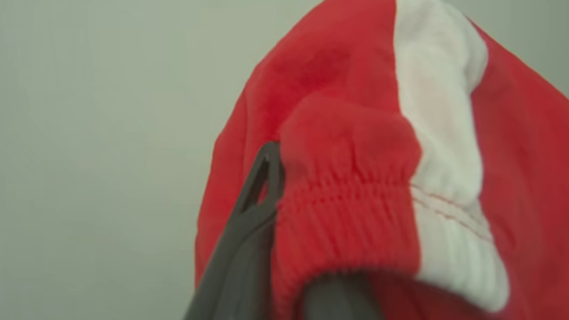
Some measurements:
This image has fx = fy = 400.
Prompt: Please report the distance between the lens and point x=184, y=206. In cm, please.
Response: 55 cm

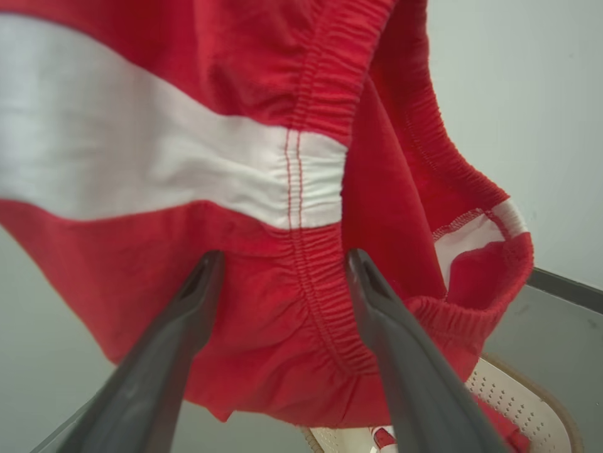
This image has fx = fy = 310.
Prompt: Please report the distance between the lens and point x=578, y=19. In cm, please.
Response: 35 cm

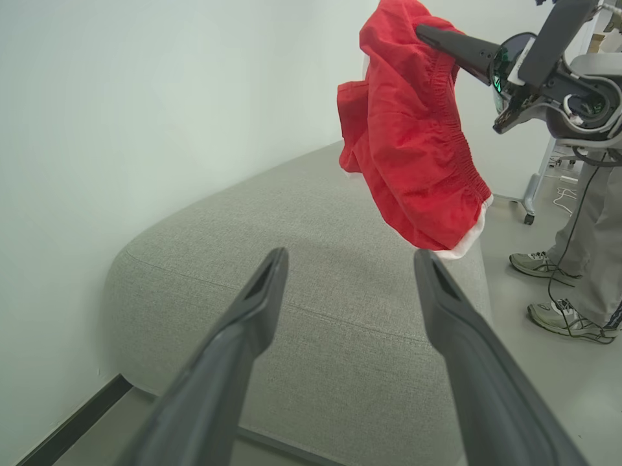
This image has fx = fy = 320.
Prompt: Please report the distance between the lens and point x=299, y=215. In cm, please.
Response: 53 cm

